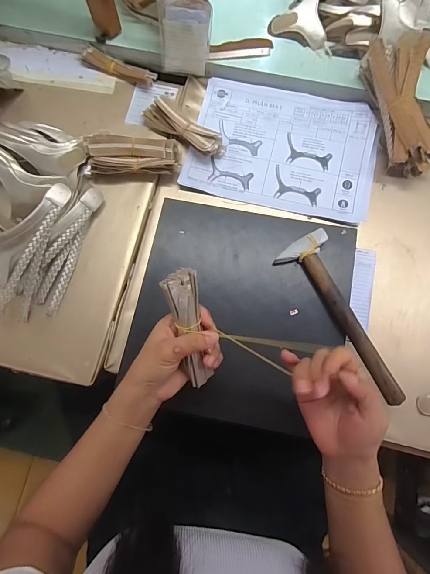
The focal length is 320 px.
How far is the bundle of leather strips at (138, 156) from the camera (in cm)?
51.9
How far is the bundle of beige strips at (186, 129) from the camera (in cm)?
53.6
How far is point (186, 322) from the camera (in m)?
0.331
